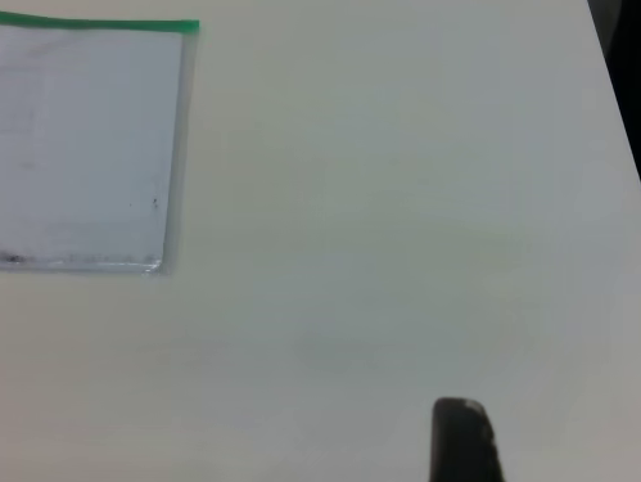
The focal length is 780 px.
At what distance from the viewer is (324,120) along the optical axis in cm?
60.6

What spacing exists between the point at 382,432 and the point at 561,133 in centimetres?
28.8

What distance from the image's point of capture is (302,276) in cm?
53.2

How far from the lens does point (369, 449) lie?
472mm

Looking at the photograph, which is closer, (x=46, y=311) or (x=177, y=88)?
(x=46, y=311)

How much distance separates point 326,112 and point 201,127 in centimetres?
9.8

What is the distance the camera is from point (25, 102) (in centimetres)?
59.6

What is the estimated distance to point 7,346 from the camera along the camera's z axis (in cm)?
49.2

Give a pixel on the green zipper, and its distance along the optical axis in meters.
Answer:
(67, 21), 0.643 meters

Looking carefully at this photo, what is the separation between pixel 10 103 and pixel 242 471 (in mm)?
331

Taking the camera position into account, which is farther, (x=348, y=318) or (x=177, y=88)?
(x=177, y=88)

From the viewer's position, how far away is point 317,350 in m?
0.504

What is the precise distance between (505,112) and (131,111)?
0.292 meters

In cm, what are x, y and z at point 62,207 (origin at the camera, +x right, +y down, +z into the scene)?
(-17.9, -2.3, 54.8)

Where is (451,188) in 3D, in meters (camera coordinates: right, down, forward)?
(0.097, -0.039, 0.580)

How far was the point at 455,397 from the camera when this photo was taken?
492 millimetres

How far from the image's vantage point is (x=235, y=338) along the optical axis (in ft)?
1.655
